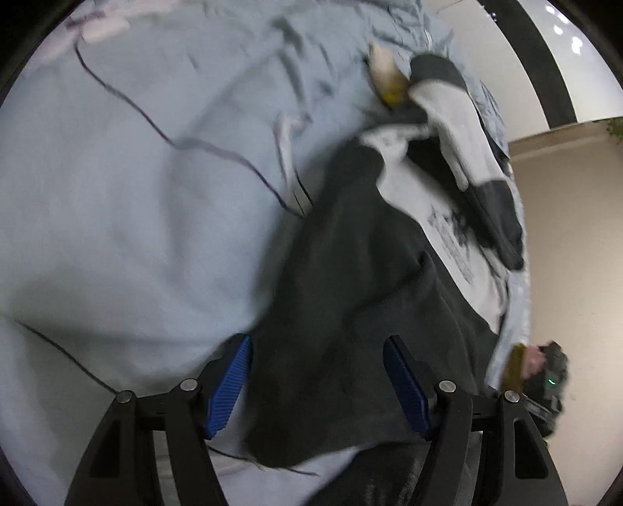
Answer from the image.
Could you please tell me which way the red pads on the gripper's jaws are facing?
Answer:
The pads on the gripper's jaws are actually blue, not red, and they face inward toward each other.
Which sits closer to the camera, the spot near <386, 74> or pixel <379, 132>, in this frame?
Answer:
pixel <379, 132>
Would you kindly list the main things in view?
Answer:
Gripper jaws, a garment, bedding, floor
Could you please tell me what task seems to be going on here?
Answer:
A gripper seems to be handling or folding clothing on a bed.
